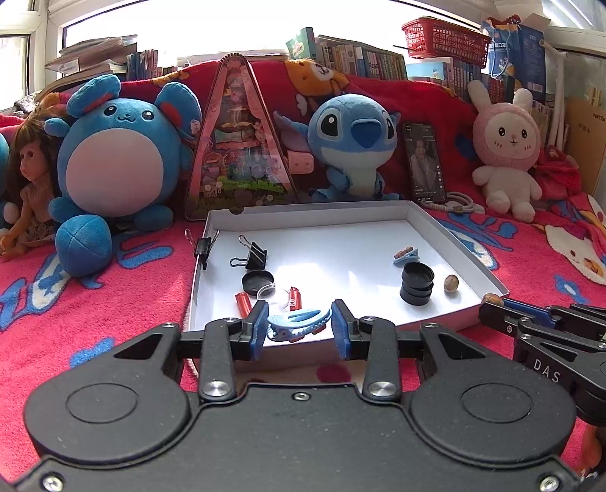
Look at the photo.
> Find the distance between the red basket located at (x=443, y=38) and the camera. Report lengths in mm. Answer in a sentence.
The red basket located at (x=443, y=38) sits 455 mm from the camera.
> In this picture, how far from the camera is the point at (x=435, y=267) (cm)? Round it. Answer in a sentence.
From where the picture was taken, the point at (x=435, y=267) is about 32 cm away.
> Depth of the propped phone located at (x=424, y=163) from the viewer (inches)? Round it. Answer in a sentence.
Measured from the camera, the propped phone located at (x=424, y=163) is 20 in away.
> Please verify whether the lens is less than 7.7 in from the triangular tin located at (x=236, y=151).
No.
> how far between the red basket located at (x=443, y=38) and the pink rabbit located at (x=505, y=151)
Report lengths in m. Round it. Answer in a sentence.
The direct distance between the red basket located at (x=443, y=38) and the pink rabbit located at (x=505, y=151) works out to 0.29 m.
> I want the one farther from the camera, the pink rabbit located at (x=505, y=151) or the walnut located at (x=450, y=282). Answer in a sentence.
Comparing the walnut located at (x=450, y=282) and the pink rabbit located at (x=505, y=151), the more distant object is the pink rabbit.
